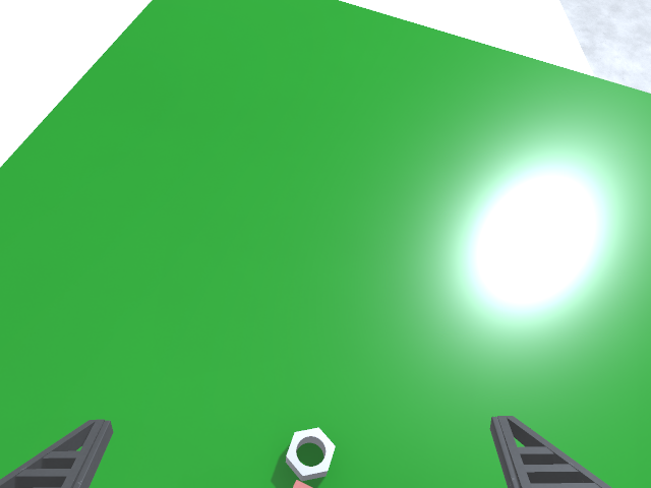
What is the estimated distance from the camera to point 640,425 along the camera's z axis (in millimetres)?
199

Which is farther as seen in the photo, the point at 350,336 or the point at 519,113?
the point at 519,113

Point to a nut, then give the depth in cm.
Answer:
[309,438], 18.4 cm

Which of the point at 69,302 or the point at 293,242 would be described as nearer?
the point at 69,302

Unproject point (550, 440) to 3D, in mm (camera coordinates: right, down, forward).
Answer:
(72, 63, 194)

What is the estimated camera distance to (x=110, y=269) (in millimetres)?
215

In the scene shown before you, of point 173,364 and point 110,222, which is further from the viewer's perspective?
point 110,222

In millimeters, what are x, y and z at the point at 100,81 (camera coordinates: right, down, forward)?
(-98, -70, 267)

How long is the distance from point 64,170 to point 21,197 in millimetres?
19

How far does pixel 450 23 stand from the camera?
1.028ft

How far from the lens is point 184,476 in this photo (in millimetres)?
179

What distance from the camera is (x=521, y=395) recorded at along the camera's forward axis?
20.2cm

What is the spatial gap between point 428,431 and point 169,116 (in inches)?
6.47

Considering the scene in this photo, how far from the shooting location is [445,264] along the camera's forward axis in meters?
0.228

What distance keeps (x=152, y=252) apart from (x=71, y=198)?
40mm

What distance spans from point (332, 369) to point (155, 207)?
92mm

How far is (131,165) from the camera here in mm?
242

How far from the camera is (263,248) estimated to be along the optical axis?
0.226m
